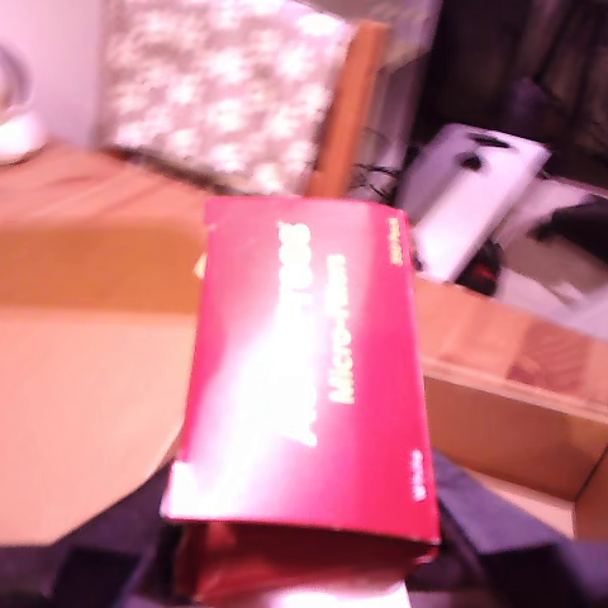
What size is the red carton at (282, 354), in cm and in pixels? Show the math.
Real size ≈ 6.1 cm
Opposite edges: (267, 199), (306, 581)
Size in the image = sqrt((306 - 267)^2 + (581 - 199)^2) = 384 px
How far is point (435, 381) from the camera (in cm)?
30.4
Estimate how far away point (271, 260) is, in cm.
9.4
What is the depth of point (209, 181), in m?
0.693
